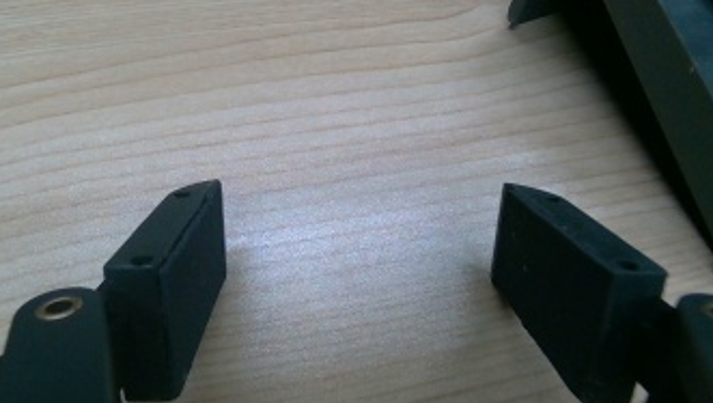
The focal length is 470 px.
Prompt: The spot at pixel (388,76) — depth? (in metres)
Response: 0.139 m

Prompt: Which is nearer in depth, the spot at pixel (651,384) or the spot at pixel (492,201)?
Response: the spot at pixel (651,384)

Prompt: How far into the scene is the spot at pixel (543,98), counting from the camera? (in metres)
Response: 0.140 m

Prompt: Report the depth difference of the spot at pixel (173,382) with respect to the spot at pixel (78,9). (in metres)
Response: -0.076 m

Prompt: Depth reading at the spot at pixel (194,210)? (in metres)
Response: 0.077 m

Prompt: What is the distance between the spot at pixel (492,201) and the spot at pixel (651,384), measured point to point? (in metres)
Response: 0.060 m

